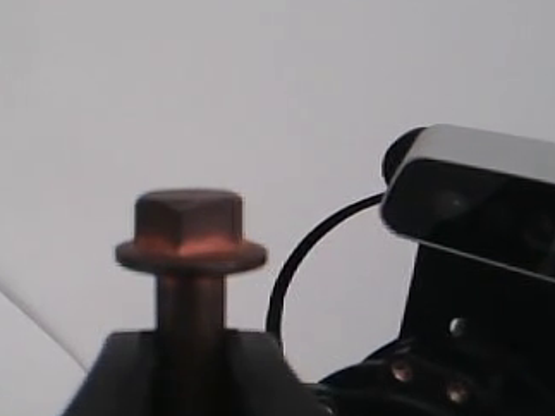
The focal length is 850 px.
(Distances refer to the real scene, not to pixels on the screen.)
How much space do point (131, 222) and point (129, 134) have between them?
77 millimetres

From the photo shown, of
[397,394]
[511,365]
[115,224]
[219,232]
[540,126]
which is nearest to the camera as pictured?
[219,232]

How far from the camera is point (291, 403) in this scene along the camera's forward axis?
0.312ft

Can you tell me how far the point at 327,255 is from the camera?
698 millimetres

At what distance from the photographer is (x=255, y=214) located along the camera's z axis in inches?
27.80

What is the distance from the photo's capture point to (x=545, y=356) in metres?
0.21

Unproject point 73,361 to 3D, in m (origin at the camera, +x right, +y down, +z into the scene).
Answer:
(-0.190, 0.143, 0.780)

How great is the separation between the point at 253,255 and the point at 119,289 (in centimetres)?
65.2

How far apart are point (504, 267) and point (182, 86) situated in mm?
522

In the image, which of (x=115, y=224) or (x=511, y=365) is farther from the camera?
(x=115, y=224)

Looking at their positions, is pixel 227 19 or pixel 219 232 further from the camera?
pixel 227 19

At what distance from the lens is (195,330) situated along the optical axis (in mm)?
108

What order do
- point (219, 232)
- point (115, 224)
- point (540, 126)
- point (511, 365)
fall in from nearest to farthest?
1. point (219, 232)
2. point (511, 365)
3. point (540, 126)
4. point (115, 224)

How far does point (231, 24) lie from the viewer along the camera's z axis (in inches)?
26.74

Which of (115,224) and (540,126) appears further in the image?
(115,224)

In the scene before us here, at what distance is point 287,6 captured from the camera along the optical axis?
2.184 ft

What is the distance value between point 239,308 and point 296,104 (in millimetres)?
179

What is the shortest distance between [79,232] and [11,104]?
0.13 metres

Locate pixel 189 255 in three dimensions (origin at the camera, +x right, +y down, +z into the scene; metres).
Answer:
(-0.011, 0.006, 0.108)

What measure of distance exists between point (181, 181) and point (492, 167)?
54.3 cm

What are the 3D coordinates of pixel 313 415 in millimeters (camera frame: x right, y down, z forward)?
(4, 22, 93)

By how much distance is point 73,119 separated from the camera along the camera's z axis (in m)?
0.73

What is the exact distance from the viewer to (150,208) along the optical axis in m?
0.11
